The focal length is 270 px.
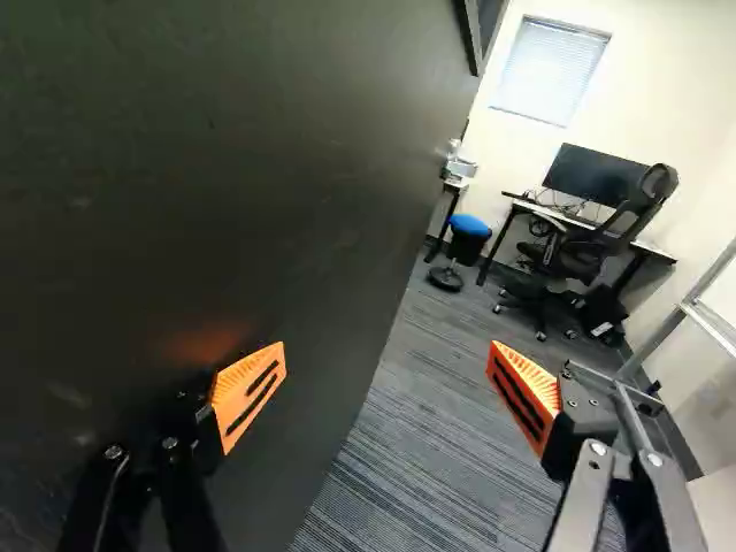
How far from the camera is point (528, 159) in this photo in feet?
8.35

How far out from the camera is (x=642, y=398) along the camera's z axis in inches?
62.61

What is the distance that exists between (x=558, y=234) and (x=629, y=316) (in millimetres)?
1176

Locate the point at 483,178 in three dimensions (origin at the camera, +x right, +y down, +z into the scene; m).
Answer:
(1.078, -1.112, 2.773)

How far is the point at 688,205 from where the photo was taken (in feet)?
6.97

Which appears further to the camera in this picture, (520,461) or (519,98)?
(519,98)

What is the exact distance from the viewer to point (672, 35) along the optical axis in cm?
188.5

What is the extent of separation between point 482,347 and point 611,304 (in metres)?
1.50

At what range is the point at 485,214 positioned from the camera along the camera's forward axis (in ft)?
9.51

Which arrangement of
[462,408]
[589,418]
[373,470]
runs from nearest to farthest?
[589,418]
[373,470]
[462,408]

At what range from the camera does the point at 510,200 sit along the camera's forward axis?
273.8 cm

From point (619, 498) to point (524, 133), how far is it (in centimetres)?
308.7

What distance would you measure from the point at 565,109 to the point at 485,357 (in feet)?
7.42

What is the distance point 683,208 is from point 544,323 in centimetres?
152.0

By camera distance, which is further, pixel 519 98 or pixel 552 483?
pixel 519 98

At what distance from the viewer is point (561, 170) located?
2309mm

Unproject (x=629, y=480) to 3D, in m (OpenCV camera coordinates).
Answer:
(0.093, 0.071, 0.096)

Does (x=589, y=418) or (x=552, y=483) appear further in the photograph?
(x=552, y=483)

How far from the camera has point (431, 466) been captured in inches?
40.59

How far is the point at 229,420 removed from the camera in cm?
13.0

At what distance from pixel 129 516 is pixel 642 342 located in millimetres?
2815

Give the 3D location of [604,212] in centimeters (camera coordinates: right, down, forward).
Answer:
(202.5, -67.7, 240.6)

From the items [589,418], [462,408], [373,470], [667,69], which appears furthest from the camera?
[667,69]
